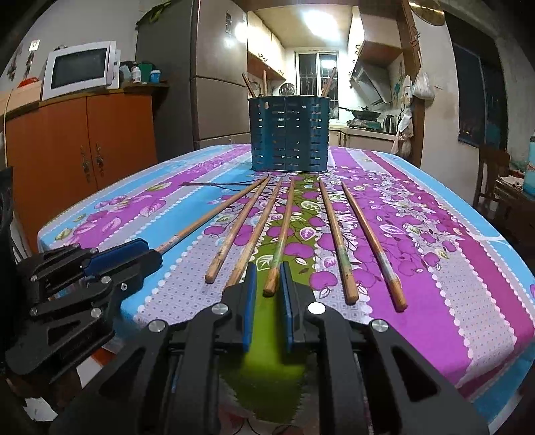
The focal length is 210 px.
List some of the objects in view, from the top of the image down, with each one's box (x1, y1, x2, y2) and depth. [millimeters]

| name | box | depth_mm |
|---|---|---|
| range hood | [350, 62, 392, 107] | 1639 |
| dark green plastic basket | [249, 96, 330, 173] | 329 |
| black wok | [339, 106, 381, 121] | 1873 |
| wooden chopstick | [205, 176, 271, 284] | 128 |
| wooden chopstick | [156, 177, 267, 255] | 154 |
| wooden chopstick | [225, 178, 283, 288] | 126 |
| wooden chopstick | [319, 179, 359, 305] | 107 |
| wooden chopstick | [263, 180, 295, 297] | 115 |
| wooden chopstick | [342, 182, 407, 312] | 108 |

